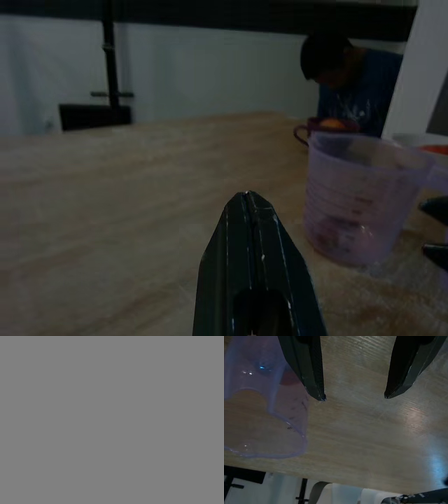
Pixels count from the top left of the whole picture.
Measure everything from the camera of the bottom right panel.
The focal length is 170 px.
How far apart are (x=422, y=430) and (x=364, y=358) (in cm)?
19.8

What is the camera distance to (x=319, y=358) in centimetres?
8.6

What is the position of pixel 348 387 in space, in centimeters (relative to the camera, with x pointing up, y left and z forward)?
(4.6, -1.8, 23.3)

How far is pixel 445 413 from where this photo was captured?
265mm

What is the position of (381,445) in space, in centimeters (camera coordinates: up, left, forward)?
(-5.8, -10.4, 38.1)

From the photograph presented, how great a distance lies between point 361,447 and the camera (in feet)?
1.309

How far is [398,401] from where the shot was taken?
0.814 ft

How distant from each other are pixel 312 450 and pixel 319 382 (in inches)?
14.05

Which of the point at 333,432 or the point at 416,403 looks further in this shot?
the point at 333,432

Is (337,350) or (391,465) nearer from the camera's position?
(337,350)

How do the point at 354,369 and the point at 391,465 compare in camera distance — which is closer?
the point at 354,369

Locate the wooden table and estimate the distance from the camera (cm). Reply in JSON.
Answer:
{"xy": [374, 442], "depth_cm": 36.9}

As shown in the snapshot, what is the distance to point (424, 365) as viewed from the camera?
7.4 cm

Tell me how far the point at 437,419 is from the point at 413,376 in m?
0.242

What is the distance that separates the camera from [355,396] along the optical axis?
0.248 metres

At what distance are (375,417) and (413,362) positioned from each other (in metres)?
0.220

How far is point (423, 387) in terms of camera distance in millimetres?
221

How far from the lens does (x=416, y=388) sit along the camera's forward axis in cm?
22.3
